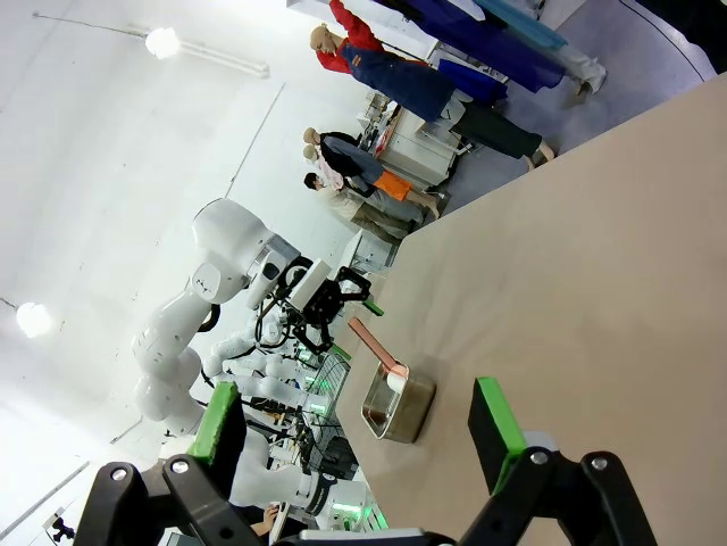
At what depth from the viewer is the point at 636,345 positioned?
0.289 meters

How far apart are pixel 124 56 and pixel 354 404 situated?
4.981 metres

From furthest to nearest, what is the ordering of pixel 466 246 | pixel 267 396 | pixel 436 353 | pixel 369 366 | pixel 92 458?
1. pixel 92 458
2. pixel 267 396
3. pixel 369 366
4. pixel 466 246
5. pixel 436 353

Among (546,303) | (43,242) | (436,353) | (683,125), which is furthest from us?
(43,242)

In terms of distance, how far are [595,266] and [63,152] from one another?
514.5cm

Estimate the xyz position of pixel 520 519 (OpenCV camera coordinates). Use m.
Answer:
(0.033, 0.051, 0.074)

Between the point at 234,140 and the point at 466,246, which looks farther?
the point at 234,140

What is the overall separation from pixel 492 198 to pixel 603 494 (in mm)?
703

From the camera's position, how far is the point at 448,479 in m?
0.478

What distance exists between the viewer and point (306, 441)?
2.250 m

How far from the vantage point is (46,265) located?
12.131 feet

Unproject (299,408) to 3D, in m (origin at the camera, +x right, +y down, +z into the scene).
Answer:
(-0.358, 0.697, 2.153)

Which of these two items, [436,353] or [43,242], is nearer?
[436,353]

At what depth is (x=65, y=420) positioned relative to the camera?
357.5 cm

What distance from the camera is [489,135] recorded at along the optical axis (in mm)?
2373

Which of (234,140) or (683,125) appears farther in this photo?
(234,140)

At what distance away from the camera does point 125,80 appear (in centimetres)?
386.0

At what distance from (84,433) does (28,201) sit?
269.4 centimetres

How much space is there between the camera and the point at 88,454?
3250mm

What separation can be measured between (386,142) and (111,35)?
3.685 meters

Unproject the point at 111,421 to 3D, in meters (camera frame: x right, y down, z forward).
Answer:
(-3.006, 1.671, 4.064)

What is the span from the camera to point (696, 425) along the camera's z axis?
0.656 feet

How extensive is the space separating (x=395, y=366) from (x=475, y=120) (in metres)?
2.064
